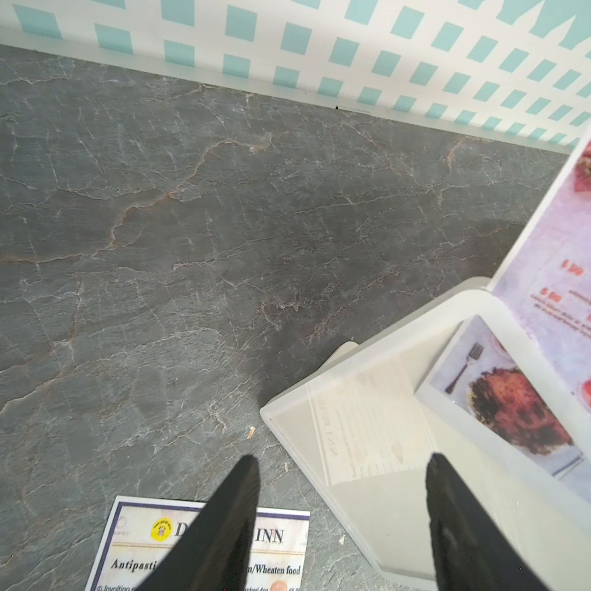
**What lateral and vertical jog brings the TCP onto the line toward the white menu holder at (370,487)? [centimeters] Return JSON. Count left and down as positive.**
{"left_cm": -2.0, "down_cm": 11.8}

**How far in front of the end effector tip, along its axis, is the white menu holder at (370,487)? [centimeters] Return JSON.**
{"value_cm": 7.4}

